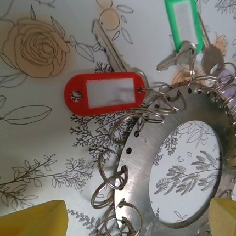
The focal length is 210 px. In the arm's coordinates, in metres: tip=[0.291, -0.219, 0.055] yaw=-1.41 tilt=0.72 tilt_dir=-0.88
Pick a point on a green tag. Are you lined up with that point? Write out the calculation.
Green tag: at (182, 20)
Going straight down, the gripper lands at: (99, 184)
Error right in the image ≈ 0.065 m
Error up in the image ≈ 0.103 m
Image right, in the arm's axes = (cos(yaw), sin(yaw)) = (cos(-1.41), sin(-1.41)) = (0.160, -0.987)
Image up, in the arm's axes = (-sin(yaw), cos(yaw)) = (0.987, 0.160)
Move = error right × image right + error up × image up = 0.065 × (0.160, -0.987) + 0.103 × (0.987, 0.160) = (0.112, -0.048) m
New position = tip + move = (0.291, -0.219) + (0.112, -0.048) = (0.403, -0.267) m
Length of the move = √(0.112² + (-0.048)²) = 0.122 m
Lined up (within 0.02 m)? 0.122 ≥ 0.02, so no
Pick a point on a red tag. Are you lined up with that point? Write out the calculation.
Red tag: at (102, 93)
Going straight down, the gripper lands at: (99, 184)
Error right in the image ≈ 0.002 m
Error up in the image ≈ 0.052 m
Image right, in the arm's axes = (cos(yaw), sin(yaw)) = (cos(-1.41), sin(-1.41)) = (0.160, -0.987)
Image up, in the arm's axes = (-sin(yaw), cos(yaw)) = (0.987, 0.160)
Move = error right × image right + error up × image up = 0.002 × (0.160, -0.987) + 0.052 × (0.987, 0.160) = (0.052, 0.006) m
New position = tip + move = (0.291, -0.219) + (0.052, 0.006) = (0.343, -0.213) m
Length of the move = √(0.052² + 0.006²) = 0.052 m
Lined up (within 0.02 m)? 0.052 ≥ 0.02, so no
